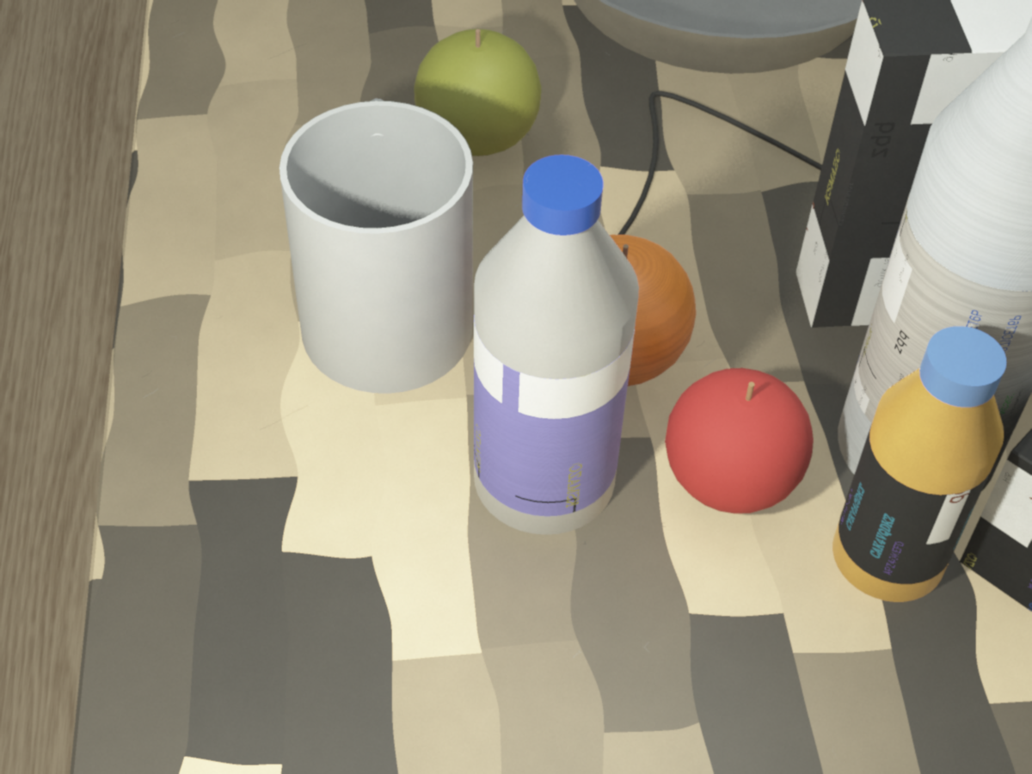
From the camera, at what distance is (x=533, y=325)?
1.931ft

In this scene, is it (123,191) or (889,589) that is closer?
(889,589)

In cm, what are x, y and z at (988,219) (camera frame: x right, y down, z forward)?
(17.7, -6.3, 56.8)

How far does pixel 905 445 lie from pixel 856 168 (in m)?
0.151

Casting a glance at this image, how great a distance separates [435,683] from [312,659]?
0.054 metres

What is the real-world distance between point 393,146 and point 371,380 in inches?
4.44

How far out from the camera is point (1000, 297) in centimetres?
59.3

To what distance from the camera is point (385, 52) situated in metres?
0.905

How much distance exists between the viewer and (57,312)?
1.701 m

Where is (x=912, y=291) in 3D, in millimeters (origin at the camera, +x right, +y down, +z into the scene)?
(162, -39, 621)

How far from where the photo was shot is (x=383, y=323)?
27.64 inches

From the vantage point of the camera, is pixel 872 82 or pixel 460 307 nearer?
pixel 872 82

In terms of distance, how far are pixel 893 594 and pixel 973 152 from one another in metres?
0.208

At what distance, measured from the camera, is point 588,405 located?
624mm

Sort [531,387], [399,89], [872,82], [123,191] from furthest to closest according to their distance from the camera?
1. [123,191]
2. [399,89]
3. [872,82]
4. [531,387]

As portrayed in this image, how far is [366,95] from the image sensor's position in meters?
0.881

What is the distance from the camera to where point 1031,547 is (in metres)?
0.647

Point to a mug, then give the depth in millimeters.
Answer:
(381, 278), 678 millimeters
